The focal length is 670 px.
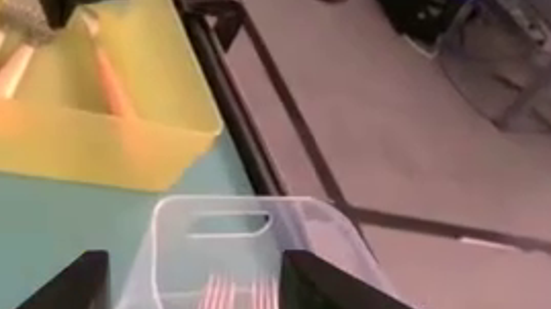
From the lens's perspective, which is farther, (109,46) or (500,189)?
(500,189)

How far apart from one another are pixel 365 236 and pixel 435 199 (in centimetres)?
49.9

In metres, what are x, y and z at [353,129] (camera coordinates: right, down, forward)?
(0.280, -0.092, 2.635)

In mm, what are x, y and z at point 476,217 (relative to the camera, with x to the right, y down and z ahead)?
(710, 233, 2591)

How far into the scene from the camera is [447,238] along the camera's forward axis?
2392 mm

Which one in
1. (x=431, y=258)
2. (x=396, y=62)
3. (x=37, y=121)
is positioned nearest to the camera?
(x=37, y=121)

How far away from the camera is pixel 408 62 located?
3.44 meters

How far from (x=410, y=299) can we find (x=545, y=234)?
0.97 meters

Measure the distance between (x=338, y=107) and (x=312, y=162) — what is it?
0.48 m

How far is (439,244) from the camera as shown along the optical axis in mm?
2328

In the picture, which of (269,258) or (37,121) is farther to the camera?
(269,258)

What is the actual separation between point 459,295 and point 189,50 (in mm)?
1834

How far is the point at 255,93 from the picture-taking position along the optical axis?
248.0cm

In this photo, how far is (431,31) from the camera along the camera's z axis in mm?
3707

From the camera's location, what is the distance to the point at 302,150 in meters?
2.34

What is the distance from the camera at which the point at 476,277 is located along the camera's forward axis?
7.518 ft

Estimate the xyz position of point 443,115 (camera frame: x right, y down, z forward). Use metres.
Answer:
(0.725, -0.171, 3.164)

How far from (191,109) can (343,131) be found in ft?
6.96

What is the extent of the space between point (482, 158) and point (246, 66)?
3.625 ft

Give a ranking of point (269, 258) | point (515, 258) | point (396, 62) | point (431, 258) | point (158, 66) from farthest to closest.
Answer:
point (396, 62), point (515, 258), point (431, 258), point (158, 66), point (269, 258)

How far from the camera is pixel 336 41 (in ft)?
10.59

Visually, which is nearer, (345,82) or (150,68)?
(150,68)

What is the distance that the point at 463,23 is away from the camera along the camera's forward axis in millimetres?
3796
